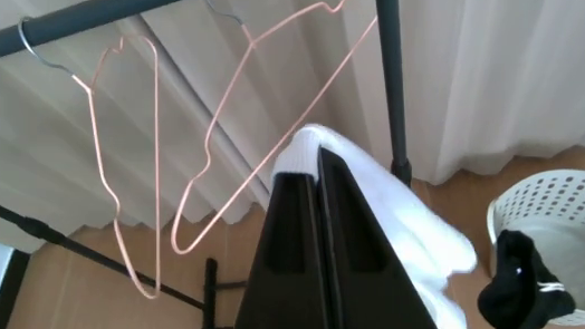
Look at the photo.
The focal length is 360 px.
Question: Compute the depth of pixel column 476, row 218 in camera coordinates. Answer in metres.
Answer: 1.33

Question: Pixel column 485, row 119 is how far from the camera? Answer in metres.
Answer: 1.11

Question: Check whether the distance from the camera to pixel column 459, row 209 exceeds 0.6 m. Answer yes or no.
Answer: Yes

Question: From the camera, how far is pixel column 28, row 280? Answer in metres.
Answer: 1.78

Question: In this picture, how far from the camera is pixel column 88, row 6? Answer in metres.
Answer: 0.31

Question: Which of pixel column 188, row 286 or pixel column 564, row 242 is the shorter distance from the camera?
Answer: pixel column 564, row 242

